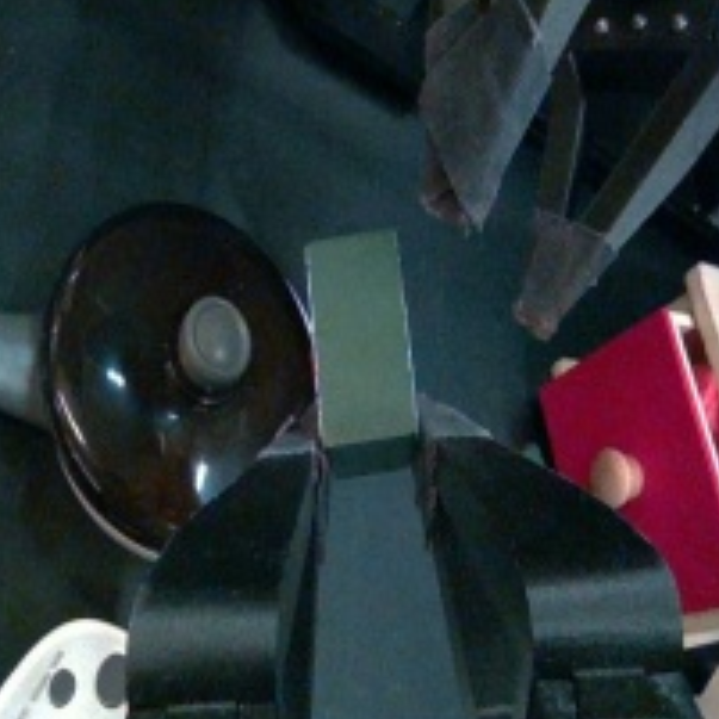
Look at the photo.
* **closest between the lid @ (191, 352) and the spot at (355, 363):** The spot at (355, 363)
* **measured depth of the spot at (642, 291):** 492 millimetres
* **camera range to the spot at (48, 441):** 220 millimetres
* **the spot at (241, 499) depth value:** 97 millimetres
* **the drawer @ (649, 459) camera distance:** 299 millimetres
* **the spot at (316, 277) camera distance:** 126 millimetres
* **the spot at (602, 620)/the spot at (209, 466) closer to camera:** The spot at (602, 620)
